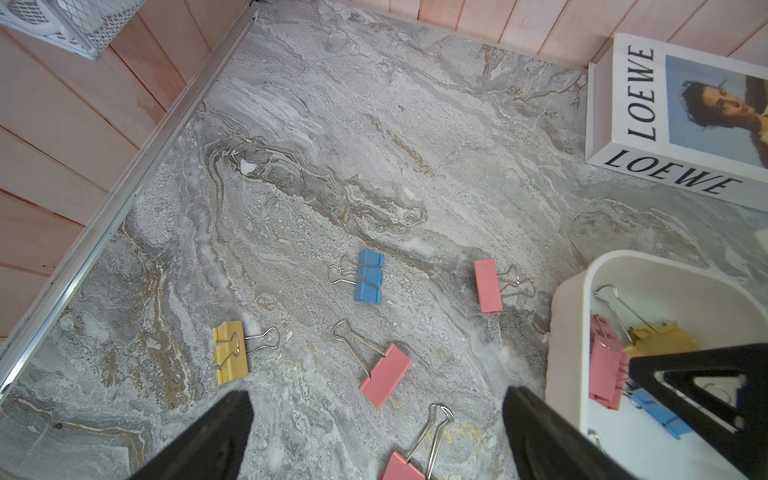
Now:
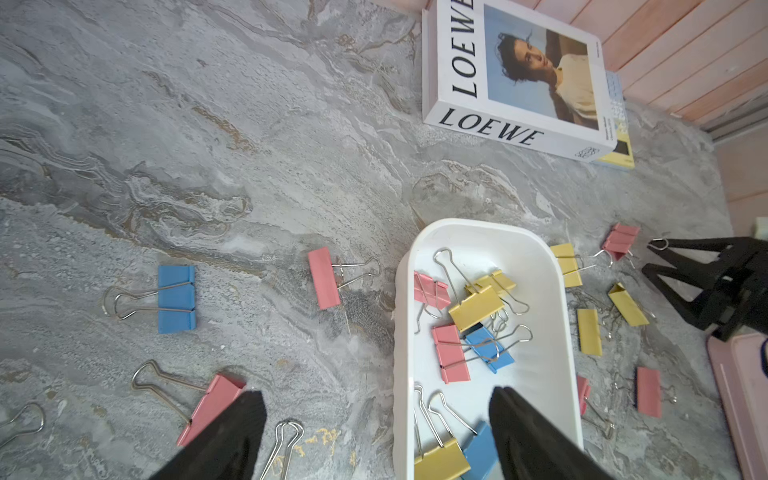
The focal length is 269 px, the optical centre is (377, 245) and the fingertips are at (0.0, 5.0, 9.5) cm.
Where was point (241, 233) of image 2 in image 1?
[417, 236]
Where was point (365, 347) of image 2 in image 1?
[514, 361]
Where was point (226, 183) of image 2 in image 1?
[410, 196]
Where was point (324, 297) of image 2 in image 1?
[487, 302]
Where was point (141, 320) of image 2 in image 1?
[342, 287]
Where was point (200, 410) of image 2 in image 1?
[377, 368]
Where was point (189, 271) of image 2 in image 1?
[380, 258]
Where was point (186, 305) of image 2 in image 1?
[376, 283]
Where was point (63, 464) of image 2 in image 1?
[284, 377]
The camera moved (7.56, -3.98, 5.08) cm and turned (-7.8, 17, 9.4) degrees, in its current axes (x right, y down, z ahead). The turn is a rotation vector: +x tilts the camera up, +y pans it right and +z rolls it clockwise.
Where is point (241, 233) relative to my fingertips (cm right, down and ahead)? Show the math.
Match in image 1: (417, 236)
Lens distortion: small
Corrected for the turn = (417, 236) rotated by (7.8, -17, -9.4) degrees = (332, 199)
Parallax in x = 332 - 241 = 91 px
Pixels from centre = 332 - 377 = -45 px
Depth = (focal length * move right - pixels from centre * move ahead) / parallax = (269 * 7.56 - (-45) * 5.08) / 91 = (2033.64 - (-228.6)) / 91 = 2262.24 / 91 = 24.9 cm
Right of the camera = (x - centre x) * depth / focal length = (241 - 377) * 24.9 / 269 = -12.6 cm
Down from the camera = (y - centre y) * depth / focal length = (233 - 245) * 24.9 / 269 = -1.1 cm
Offset = (right, down, depth) - fingertips = (-12.6, -1.1, 24.9) - (0.0, 5.0, 9.5) = (-12.6, -6.1, 15.4) cm
Would closing now pinch that exact spot? no
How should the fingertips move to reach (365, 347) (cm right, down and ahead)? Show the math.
Match in image 1: (514, 361)
Lens distortion: small
Corrected for the turn = (514, 361) rotated by (7.8, -17, -9.4) degrees = (433, 296)
Parallax in x = 433 - 365 = 68 px
Pixels from centre = 433 - 377 = 56 px
Depth = (focal length * move right - pixels from centre * move ahead) / parallax = (269 * 7.56 - 56 * 5.08) / 68 = (2033.64 - 284.48) / 68 = 1749.16 / 68 = 25.7 cm
Right of the camera ≈ -1.2 cm
Down from the camera ≈ 9.1 cm
Offset = (right, down, depth) - fingertips = (-1.2, 9.1, 25.7) - (0.0, 5.0, 9.5) = (-1.2, 4.1, 16.2) cm
Would closing now pinch that exact spot? no
